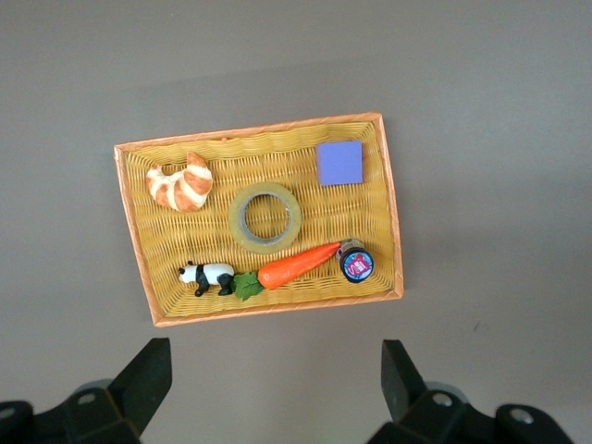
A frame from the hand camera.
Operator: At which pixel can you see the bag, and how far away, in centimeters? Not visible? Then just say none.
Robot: none
Operator: The spot at x=55, y=257 — depth?
Robot: The spot at x=55, y=257 sits about 60.3 centimeters away.
Operator: Guess how far the spot at x=238, y=26 is from the lens.
Robot: Approximately 55.5 centimeters.
